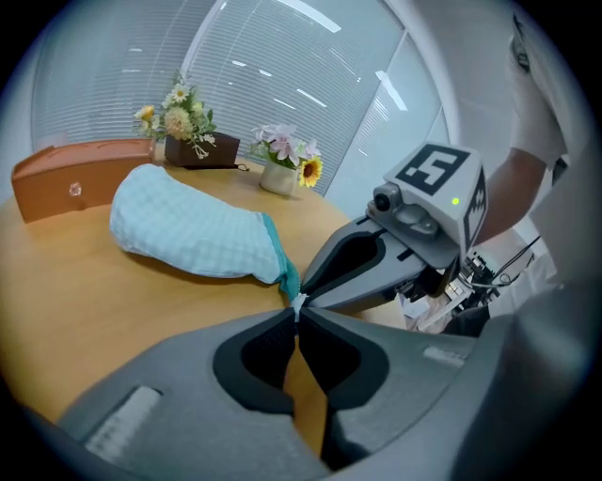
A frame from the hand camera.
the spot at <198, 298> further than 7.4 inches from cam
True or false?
false
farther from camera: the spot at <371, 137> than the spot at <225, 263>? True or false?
true
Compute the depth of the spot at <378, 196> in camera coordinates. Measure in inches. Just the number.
4.9
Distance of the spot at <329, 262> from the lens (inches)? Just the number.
5.3
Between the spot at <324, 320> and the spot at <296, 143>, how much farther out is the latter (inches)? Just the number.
9.1
